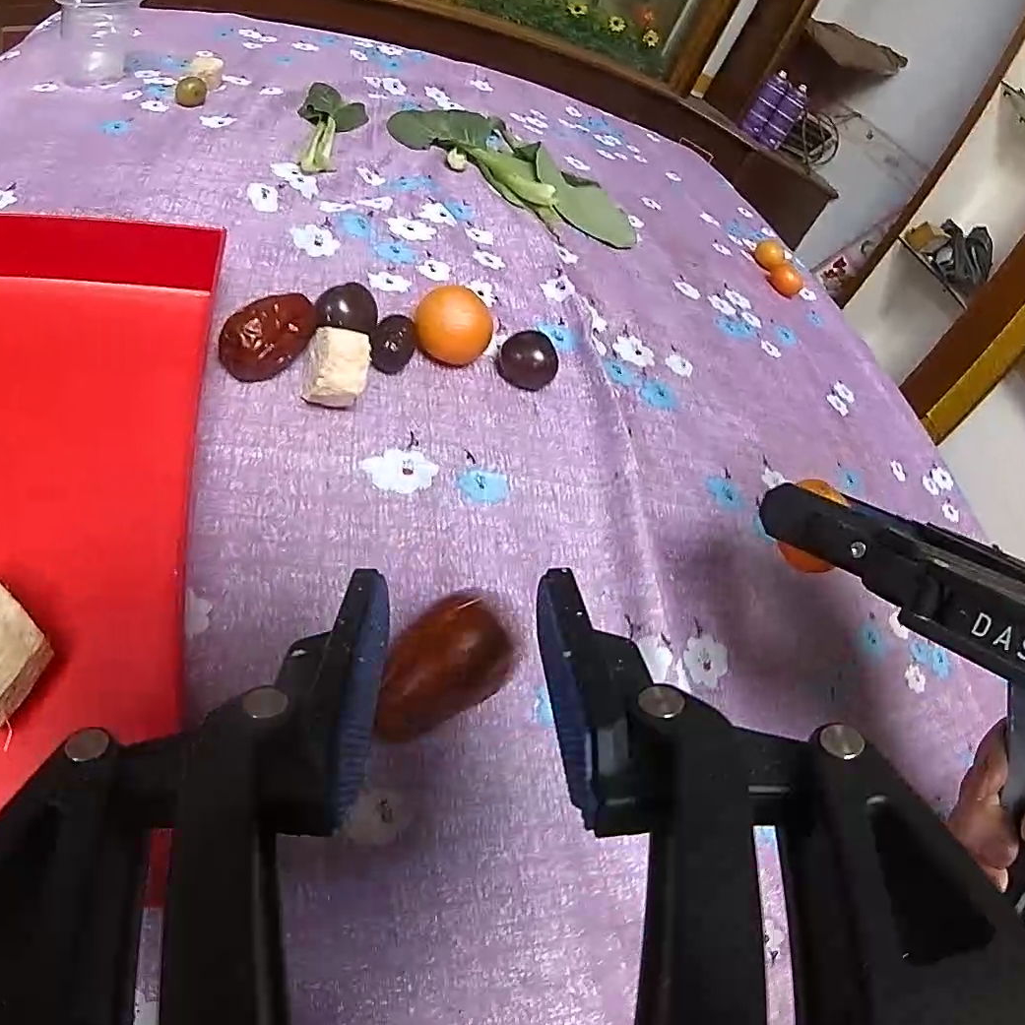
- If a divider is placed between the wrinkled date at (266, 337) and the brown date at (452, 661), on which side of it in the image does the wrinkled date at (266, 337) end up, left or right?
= left
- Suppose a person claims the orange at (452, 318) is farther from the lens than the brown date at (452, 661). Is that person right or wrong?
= right
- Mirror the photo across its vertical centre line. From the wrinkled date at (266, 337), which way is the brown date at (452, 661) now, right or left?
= left
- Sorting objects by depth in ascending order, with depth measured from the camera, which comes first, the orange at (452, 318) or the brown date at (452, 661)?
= the brown date
